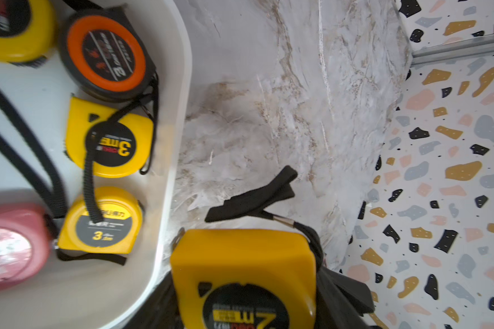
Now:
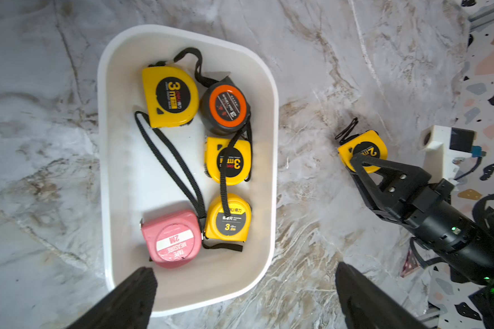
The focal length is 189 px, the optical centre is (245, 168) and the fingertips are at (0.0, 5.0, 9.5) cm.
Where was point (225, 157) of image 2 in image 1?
[99, 136]
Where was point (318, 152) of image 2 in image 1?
[251, 151]
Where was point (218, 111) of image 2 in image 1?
[88, 59]
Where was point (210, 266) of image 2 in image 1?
[72, 285]
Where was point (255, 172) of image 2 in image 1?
[157, 164]
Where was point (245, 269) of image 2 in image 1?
[121, 293]
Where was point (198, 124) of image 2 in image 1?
[60, 72]
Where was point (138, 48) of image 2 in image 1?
out of view
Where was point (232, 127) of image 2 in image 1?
[116, 91]
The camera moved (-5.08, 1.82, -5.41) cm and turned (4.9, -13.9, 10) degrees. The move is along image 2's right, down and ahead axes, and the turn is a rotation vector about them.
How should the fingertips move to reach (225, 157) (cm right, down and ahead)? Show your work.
Match in image 1: (99, 136)
Lens distortion: small
Without the rotation = (99, 136) rotated by (-4.9, 13.9, -10) degrees = (161, 174)
Shift in x = 161 - 225 = -64 px
Pixels from centre = 161 - 245 = -84 px
Depth = (focal length * move right - pixels from centre * move ahead) / shift = (189 * (-5.08) - (-84) * (-5.41)) / (-64) = (-960.12 - 454.44) / (-64) = -1414.56 / (-64) = 22.1 cm
Right of the camera = (x - centre x) * depth / focal length = (225 - 245) * 22.1 / 189 = -2.3 cm
Down from the camera = (y - centre y) * depth / focal length = (157 - 168) * 22.1 / 189 = -1.3 cm
From the fingertips = (right, down, depth) - fingertips = (-2.3, -1.3, 22.1) - (0.0, 5.0, 9.5) = (-2.3, -6.3, 12.6) cm
Between the fingers? no
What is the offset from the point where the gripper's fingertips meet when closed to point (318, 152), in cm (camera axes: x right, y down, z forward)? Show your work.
Match in image 1: (251, 151)
Lens distortion: small
Without the rotation = (251, 151) rotated by (-4.9, 13.9, -10) degrees = (296, 162)
Shift in x = 296 - 318 = -22 px
Pixels from centre = 296 - 245 = 51 px
Depth = (focal length * move right - pixels from centre * move ahead) / shift = (189 * (-5.08) - 51 * (-5.41)) / (-22) = (-960.12 - (-275.91)) / (-22) = -684.21 / (-22) = 31.1 cm
Right of the camera: about 11.9 cm
Down from the camera: about -2.4 cm
From the fingertips = (right, down, depth) - fingertips = (11.9, -2.4, 31.1) - (0.0, 5.0, 9.5) = (11.9, -7.4, 21.6) cm
Between the fingers? no
